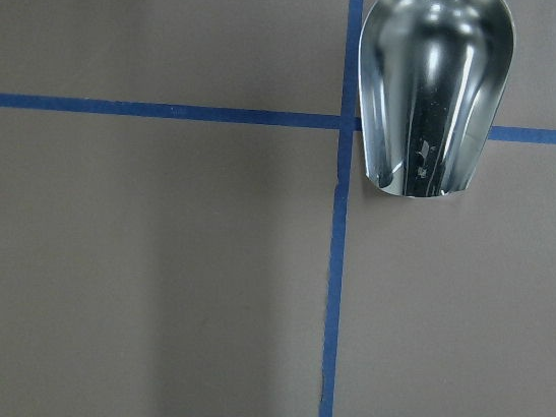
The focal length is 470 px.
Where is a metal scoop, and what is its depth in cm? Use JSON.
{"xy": [437, 45], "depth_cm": 29.9}
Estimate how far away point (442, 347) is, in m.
0.340
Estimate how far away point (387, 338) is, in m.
0.341
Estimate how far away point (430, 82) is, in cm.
30.5
